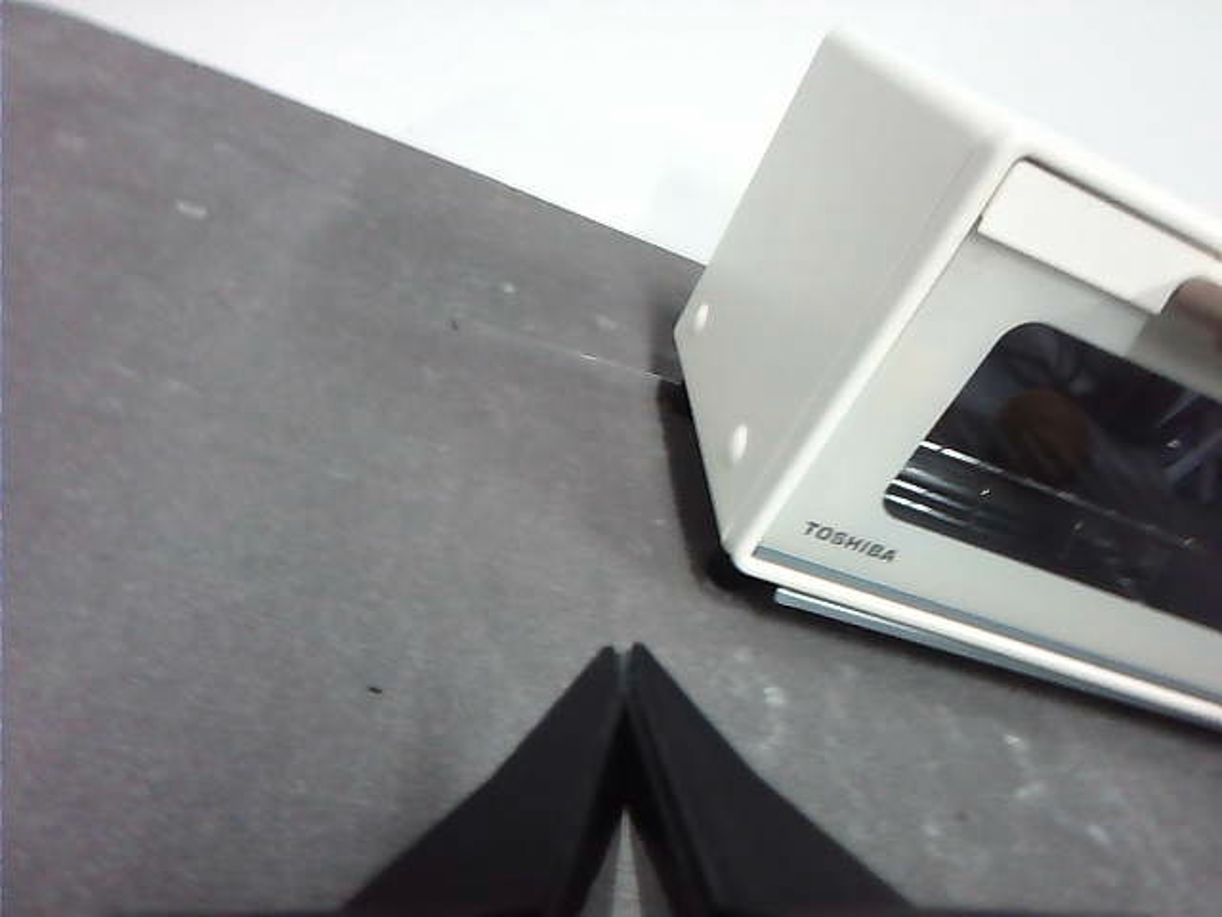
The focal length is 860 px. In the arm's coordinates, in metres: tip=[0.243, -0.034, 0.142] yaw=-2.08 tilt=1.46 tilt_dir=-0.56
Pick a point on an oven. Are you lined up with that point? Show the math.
Oven: pixel (915, 384)
Where the gripper would land if lowered vertically: below the picture
Gap right in the picture ≈ 0.104 m
Gap up in the picture ≈ 0.181 m
Picture right, in the arm's axes = (cos(yaw), sin(yaw)) = (cos(-2.08), sin(-2.08)) = (-0.487, -0.873)
Picture up, in the arm's axes = (-sin(yaw), cos(yaw)) = (0.873, -0.487)
Move = gap right * picture right + gap up * picture up = 0.104 * (-0.487, -0.873) + 0.181 * (0.873, -0.487) = (0.107, -0.179) m
Goal = tip + move = (0.243, -0.034) + (0.107, -0.179) = (0.350, -0.213) m
Distance to move = sqrt(0.107^2 + (-0.179)^2) = 0.209 m
Lined up (within 0.02 m)? 0.209 >= 0.02, so no
